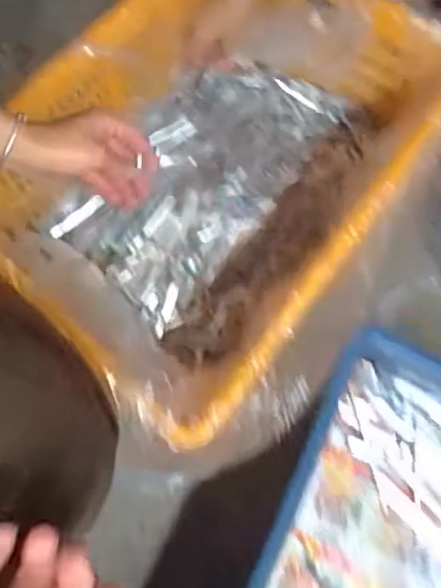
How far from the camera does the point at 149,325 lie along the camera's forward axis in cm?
71.2

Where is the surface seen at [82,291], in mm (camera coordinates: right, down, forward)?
(-160, -9, 711)

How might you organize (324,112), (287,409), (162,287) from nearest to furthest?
1. (287,409)
2. (162,287)
3. (324,112)

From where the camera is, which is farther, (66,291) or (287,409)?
(66,291)

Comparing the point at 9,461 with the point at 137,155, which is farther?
the point at 137,155

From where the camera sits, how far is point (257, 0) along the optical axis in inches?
26.67

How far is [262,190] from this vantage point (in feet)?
2.41

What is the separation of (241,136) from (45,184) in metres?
0.25

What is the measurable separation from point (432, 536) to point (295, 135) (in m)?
0.45

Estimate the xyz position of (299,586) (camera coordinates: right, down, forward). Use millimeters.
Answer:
(65, 237, 603)

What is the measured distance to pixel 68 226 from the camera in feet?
2.42

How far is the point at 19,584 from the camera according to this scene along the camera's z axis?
0.28 metres

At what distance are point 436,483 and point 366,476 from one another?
0.07 meters

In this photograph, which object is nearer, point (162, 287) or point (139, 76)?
point (139, 76)

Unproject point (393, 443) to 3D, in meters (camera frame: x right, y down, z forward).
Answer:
(0.158, 0.127, 0.625)

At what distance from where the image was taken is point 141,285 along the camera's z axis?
72.1 cm

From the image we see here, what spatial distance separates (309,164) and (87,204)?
11.14 inches

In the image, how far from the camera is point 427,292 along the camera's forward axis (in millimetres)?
777

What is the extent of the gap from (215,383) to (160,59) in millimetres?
361

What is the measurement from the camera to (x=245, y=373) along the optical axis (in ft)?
1.73

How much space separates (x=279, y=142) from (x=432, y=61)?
204 millimetres

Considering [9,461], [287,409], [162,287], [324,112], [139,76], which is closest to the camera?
[9,461]

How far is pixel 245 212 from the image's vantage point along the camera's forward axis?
0.73 m
